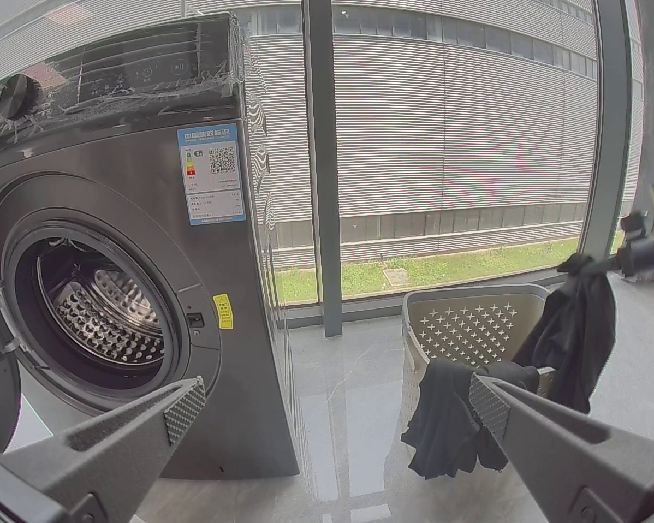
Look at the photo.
Camera-to-small yellow sticker @ (224, 310) range? about 0.362 m
Give the depth of the white-and-blue label @ (210, 173) relative to the camera. about 0.291 m
Can you tell how far the point at (170, 267) is from the camera? about 0.336 m
